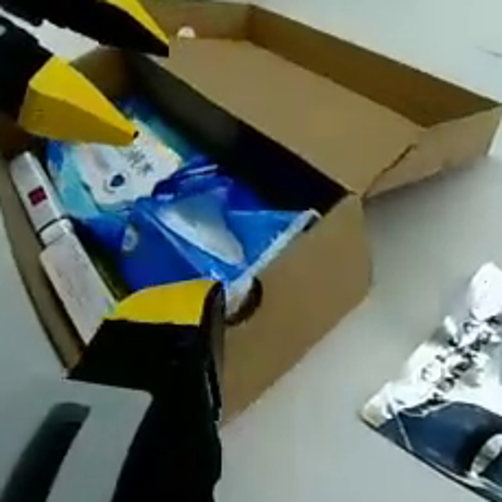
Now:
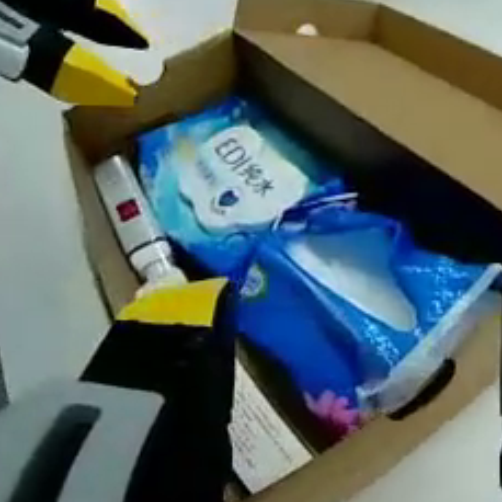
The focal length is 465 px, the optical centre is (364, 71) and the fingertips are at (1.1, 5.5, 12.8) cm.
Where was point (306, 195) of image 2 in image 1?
[177, 170]
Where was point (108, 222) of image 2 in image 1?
[22, 208]
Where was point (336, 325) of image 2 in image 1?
[186, 264]
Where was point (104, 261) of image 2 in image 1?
[21, 245]
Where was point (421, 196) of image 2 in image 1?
[261, 162]
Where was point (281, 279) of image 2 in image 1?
[149, 235]
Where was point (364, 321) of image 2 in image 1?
[205, 258]
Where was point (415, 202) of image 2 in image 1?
[261, 169]
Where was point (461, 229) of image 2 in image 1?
[296, 188]
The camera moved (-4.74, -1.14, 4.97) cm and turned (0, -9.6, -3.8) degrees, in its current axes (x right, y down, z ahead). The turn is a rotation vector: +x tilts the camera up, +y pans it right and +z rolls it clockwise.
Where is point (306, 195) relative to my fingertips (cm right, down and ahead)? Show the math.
Same point in image 1: (177, 170)
Lens distortion: too large to triangulate
Depth by eye ≈ 27.2 cm
Right of the camera ≈ -3.5 cm
Down from the camera ≈ 7.4 cm
Offset = (right, down, depth) - fingertips = (-3.5, 7.4, 27.2) - (1.1, 5.5, 12.8) = (-4.6, 1.9, 14.4) cm
Between the fingers? no
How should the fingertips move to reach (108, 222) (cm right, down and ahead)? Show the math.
Same point in image 1: (22, 208)
Lens distortion: too large to triangulate
Depth by eye ≈ 25.1 cm
Right of the camera ≈ -16.2 cm
Down from the camera ≈ 9.5 cm
Offset = (right, down, depth) - fingertips = (-16.2, 9.5, 25.1) - (1.1, 5.5, 12.8) = (-17.3, 4.0, 12.3) cm
Between the fingers? no
